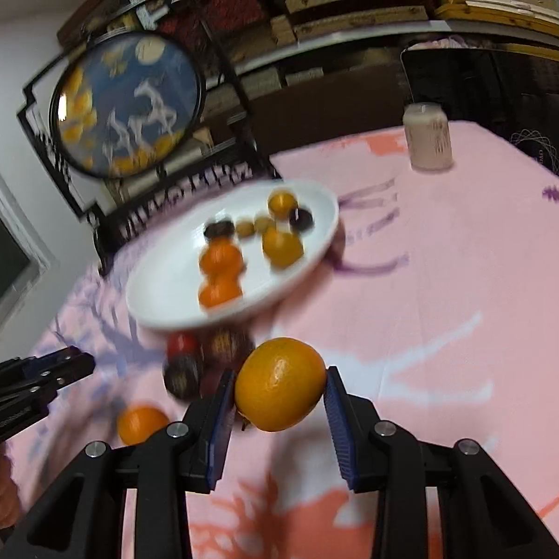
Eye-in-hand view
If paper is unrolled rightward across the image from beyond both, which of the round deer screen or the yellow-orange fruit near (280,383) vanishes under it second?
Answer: The yellow-orange fruit.
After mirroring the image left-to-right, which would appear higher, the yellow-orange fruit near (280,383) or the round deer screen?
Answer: The round deer screen.
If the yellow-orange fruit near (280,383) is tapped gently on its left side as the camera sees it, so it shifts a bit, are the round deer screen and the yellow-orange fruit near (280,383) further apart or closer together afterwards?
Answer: Further apart.
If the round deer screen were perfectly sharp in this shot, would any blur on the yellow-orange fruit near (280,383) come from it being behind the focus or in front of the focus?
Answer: In front of the focus.
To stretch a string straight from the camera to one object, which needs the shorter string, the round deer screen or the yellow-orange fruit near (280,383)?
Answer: The yellow-orange fruit.
